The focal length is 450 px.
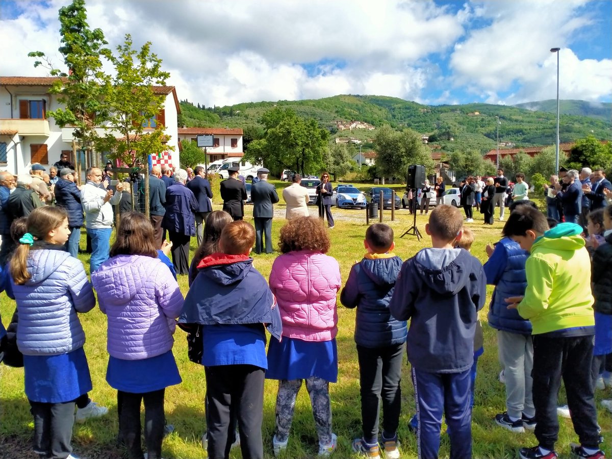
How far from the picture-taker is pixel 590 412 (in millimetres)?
2775

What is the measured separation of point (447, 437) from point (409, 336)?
1095 millimetres

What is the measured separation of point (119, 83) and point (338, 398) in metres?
8.56

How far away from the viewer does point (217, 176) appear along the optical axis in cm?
2488

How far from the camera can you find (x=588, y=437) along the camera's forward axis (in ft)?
9.07

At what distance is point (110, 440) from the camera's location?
3051 millimetres

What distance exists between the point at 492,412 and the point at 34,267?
11.1ft

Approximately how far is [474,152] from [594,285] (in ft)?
225

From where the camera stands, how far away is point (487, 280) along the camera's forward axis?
3.20 metres

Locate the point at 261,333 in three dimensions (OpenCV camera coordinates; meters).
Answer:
(-0.26, 0.60, 2.58)

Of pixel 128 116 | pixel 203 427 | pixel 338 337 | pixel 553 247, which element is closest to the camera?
pixel 553 247

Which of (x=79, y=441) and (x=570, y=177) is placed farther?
(x=570, y=177)

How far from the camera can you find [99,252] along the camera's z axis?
650 cm

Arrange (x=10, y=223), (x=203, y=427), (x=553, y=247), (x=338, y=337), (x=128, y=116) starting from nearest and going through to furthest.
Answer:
(x=553, y=247), (x=203, y=427), (x=338, y=337), (x=10, y=223), (x=128, y=116)

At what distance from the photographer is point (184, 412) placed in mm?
3473

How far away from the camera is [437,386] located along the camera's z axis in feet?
8.21

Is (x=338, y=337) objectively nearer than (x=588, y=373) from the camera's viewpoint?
No

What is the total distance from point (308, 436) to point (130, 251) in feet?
5.80

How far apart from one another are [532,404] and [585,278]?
1132 mm

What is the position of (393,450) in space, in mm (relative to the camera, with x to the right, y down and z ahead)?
(573, 1448, 2920)

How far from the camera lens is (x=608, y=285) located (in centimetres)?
305

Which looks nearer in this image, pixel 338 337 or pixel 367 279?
pixel 367 279

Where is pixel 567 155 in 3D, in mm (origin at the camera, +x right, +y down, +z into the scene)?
(33429, -9425, 57000)
